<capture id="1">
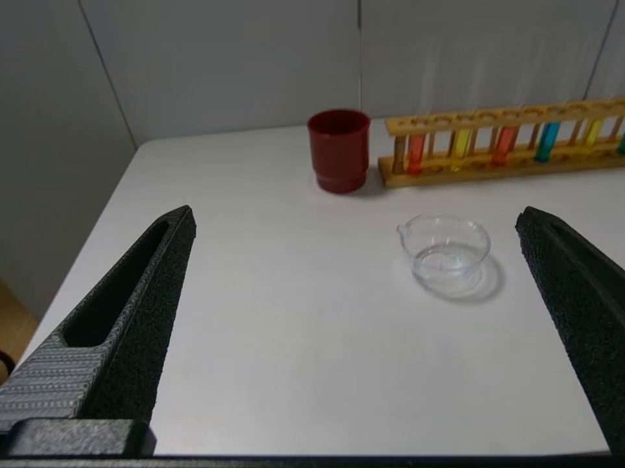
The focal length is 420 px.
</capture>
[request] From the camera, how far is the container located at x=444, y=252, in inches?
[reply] 18.1 inches
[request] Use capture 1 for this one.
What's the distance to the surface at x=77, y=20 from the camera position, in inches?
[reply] 24.7 inches
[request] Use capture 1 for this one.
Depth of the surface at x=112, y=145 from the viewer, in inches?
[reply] 30.3 inches
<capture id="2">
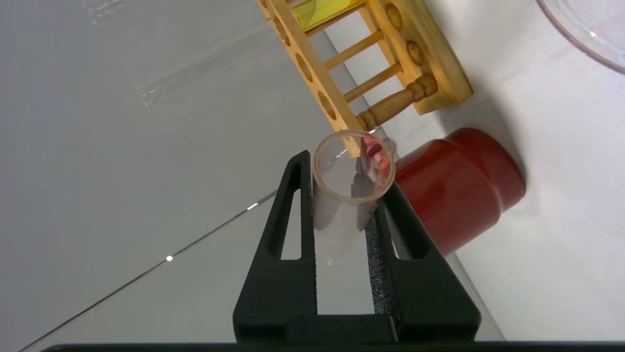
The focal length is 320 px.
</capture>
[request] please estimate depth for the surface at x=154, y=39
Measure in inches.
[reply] 15.8 inches
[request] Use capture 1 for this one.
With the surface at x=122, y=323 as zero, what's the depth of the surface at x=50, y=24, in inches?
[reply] 21.6 inches
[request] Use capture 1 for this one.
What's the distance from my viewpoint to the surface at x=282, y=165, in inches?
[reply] 25.0 inches
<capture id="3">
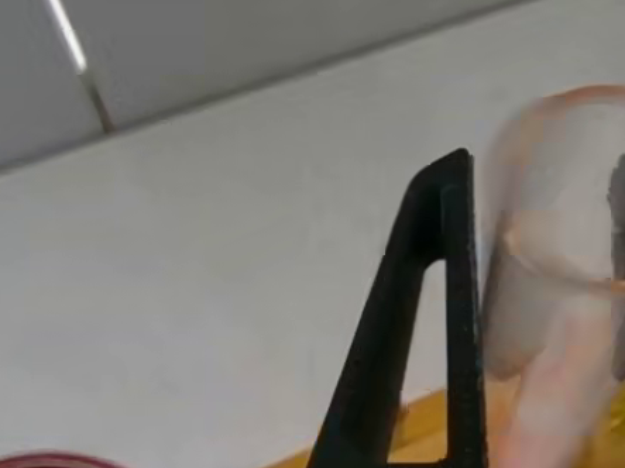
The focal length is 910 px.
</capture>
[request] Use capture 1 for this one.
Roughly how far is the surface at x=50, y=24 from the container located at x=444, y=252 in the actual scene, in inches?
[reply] 25.9 inches
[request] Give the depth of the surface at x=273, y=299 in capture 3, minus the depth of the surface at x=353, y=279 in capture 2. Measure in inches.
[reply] -3.5 inches
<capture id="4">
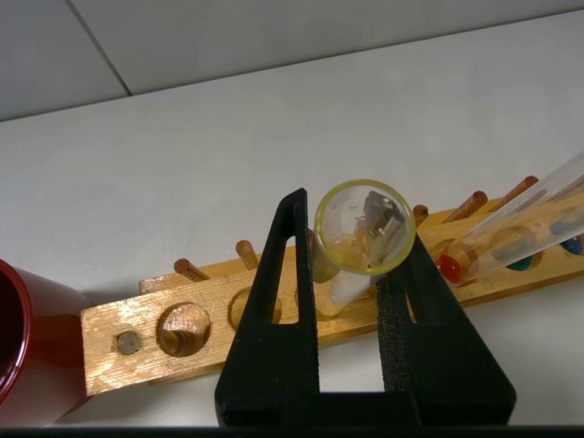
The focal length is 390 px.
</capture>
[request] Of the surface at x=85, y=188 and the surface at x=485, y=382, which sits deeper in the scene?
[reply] the surface at x=85, y=188
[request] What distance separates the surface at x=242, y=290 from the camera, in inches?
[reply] 6.6 inches
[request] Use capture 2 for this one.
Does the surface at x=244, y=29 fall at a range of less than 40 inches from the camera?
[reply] yes
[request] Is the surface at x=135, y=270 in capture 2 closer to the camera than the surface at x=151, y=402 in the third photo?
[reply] no
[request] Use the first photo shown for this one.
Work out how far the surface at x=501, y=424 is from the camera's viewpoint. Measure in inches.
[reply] 12.4 inches
